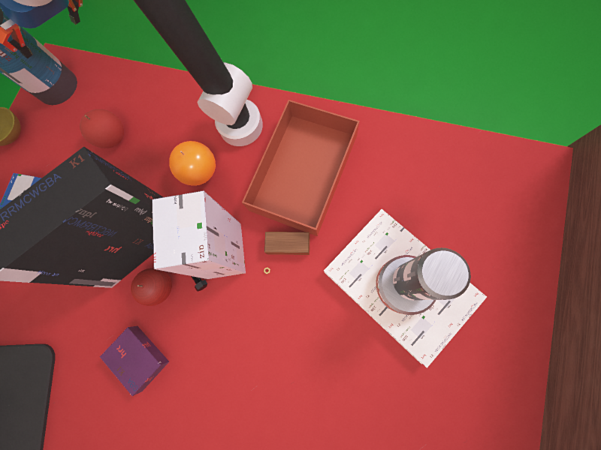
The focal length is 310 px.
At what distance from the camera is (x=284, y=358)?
1.623 feet

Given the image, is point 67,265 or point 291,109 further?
point 291,109

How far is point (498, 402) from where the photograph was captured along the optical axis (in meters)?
0.456

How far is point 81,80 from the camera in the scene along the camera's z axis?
2.163 ft

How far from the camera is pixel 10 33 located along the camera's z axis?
484 millimetres

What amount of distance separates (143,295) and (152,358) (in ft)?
0.320

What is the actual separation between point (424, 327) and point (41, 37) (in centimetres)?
220.4

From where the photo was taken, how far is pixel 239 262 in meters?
0.501

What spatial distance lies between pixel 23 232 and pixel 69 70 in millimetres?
465

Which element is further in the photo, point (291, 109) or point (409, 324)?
point (291, 109)

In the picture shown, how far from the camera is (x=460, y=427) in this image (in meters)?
0.452

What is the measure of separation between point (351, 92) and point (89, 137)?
110.2 centimetres

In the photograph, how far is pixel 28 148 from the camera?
630 millimetres

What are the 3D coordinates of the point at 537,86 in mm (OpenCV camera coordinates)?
(992, -580, 1310)

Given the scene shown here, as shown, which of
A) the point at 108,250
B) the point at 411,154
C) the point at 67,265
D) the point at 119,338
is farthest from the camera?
the point at 411,154

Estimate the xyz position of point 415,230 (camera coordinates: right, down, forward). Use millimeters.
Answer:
(193, 9, 525)

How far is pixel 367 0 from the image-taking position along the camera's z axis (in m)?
1.489
